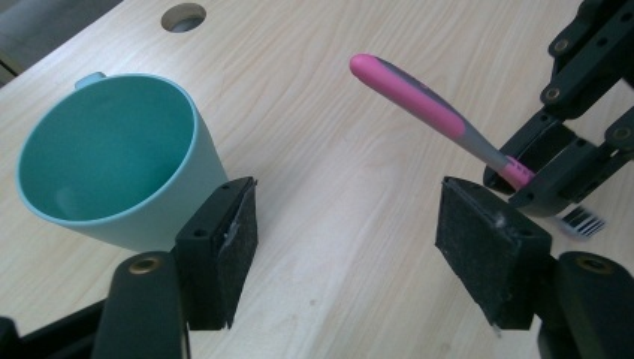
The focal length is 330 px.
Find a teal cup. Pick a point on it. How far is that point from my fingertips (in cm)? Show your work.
Where the fingertips would meet: pixel (344, 201), depth ≈ 11.4 cm
Teal cup: pixel (120, 175), depth ≈ 21.0 cm
Ahead = object depth - fingertip depth = 21.0 - 11.4 = 9.6 cm
Right of the fingertips ≈ -13.8 cm
Down from the fingertips ≈ -1.0 cm
Straight-line distance = sqrt(ahead^2 + right^2 + down^2) = sqrt(9.6^2 + (-13.8)^2 + (-1.0)^2) = 16.8 cm
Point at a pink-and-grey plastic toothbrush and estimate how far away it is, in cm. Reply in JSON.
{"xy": [388, 80], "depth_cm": 9.7}
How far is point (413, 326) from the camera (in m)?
0.202
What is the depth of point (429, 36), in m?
0.317
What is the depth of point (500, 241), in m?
0.072
